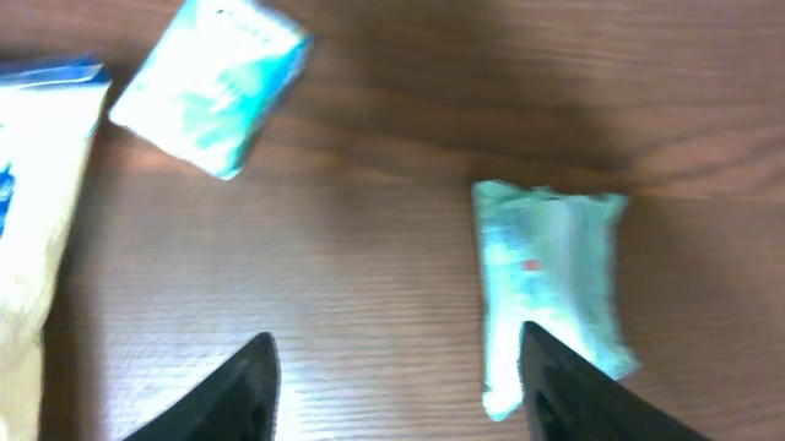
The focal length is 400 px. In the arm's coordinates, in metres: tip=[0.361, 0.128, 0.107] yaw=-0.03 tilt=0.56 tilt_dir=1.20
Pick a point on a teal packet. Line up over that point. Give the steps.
Teal packet: at (225, 61)
Going straight down, the gripper lands at: (343, 305)
Gap right in the image ≈ -0.056 m
Gap up in the image ≈ 0.107 m
Image right, in the arm's axes = (cos(yaw), sin(yaw)) = (cos(-0.03), sin(-0.03)) = (1.000, -0.030)
Image up, in the arm's axes = (-sin(yaw), cos(yaw)) = (0.030, 1.000)
Move = gap right * image right + gap up * image up = -0.056 * (1.000, -0.030) + 0.107 * (0.030, 1.000) = (-0.053, 0.109) m
Target = tip + move = (0.361, 0.128) + (-0.053, 0.109) = (0.308, 0.237) m
Length of the move = sqrt((-0.053)^2 + 0.109^2) = 0.121 m
Already lined up (within 0.02 m)? 0.121 >= 0.02, so no
